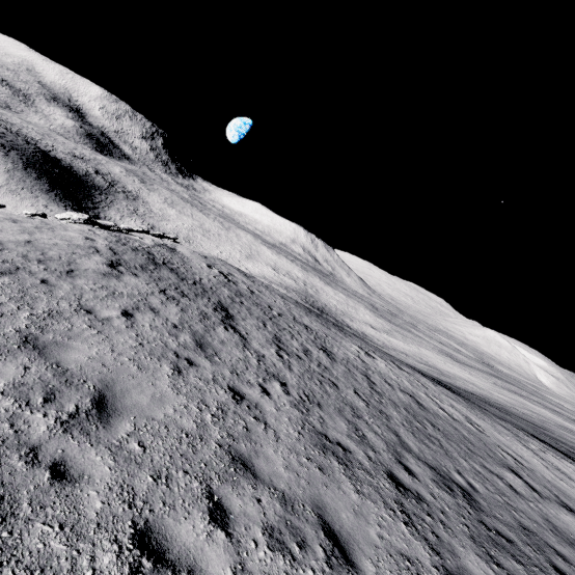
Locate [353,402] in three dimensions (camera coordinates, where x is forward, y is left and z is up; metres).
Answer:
(11.17, -2.18, -3.79)

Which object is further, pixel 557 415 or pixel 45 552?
pixel 557 415

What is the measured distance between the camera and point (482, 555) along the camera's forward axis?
671 cm

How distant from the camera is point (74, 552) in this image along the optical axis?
333 centimetres

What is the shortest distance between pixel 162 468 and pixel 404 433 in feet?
27.7

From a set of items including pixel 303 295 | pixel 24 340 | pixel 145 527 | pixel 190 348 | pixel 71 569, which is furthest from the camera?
pixel 303 295

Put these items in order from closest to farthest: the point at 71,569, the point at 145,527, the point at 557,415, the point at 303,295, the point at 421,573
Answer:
the point at 71,569
the point at 145,527
the point at 421,573
the point at 557,415
the point at 303,295

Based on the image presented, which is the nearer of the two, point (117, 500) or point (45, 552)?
point (45, 552)

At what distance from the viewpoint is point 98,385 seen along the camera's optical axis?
568 cm

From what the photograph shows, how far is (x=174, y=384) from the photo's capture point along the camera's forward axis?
686cm

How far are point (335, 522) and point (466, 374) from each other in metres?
69.4

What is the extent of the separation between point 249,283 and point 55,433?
18.6 meters

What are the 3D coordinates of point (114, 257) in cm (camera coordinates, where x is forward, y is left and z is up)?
(1295, 676, 116)

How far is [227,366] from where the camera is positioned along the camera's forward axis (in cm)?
887

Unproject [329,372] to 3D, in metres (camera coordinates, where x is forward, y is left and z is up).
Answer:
(12.96, -1.62, -3.26)

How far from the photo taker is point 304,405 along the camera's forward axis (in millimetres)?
9045

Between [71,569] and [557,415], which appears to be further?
[557,415]

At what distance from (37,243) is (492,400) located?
177ft

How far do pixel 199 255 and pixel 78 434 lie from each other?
19838 mm

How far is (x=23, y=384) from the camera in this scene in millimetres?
4903

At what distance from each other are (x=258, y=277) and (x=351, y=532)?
73422mm

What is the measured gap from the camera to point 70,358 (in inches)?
235

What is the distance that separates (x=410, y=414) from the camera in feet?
42.8
